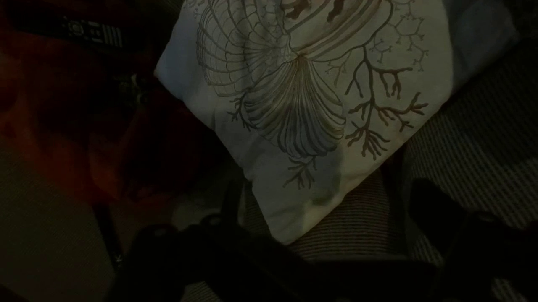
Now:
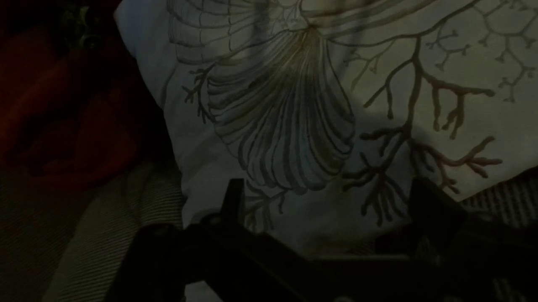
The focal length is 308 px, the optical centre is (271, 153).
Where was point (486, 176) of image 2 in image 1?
[423, 114]
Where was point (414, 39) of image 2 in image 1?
[362, 48]
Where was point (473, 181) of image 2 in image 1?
[418, 119]
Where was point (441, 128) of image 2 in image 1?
[391, 95]
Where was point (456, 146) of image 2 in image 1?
[402, 102]
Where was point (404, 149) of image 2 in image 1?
[374, 112]
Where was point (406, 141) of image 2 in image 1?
[374, 107]
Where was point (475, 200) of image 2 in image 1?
[424, 128]
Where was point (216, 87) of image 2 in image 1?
[251, 107]
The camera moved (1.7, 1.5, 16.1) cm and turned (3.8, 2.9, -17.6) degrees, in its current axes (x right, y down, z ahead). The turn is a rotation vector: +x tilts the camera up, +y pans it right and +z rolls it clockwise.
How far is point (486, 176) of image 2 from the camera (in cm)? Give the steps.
In image 1: (423, 114)
Lens distortion: small
With the camera's turn undone = (423, 114) rotated by (-3.8, -2.9, 17.6) degrees = (406, 179)
Shift in x = 406 - 486 = -80 px
Pixels from centre = 406 - 271 = 135 px
Depth = (focal length · move right - pixels from centre · move ahead) / shift = (308 · 1.7 - 135 · 16.1) / (-80) = (523.6 - 2173.5) / (-80) = -1649.9 / (-80) = 20.6 cm
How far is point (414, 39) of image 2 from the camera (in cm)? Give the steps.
In image 1: (362, 48)
Lens distortion: small
With the camera's turn undone = (362, 48) rotated by (-3.8, -2.9, 17.6) degrees = (368, 100)
Shift in y = 100 - 39 = 61 px
Pixels from centre = 100 - 153 = -53 px
Depth = (focal length · move down - pixels from centre · move ahead) / shift = (308 · 1.5 - (-53) · 16.1) / 61 = (462 - (-853.3)) / 61 = 1315.3 / 61 = 21.6 cm
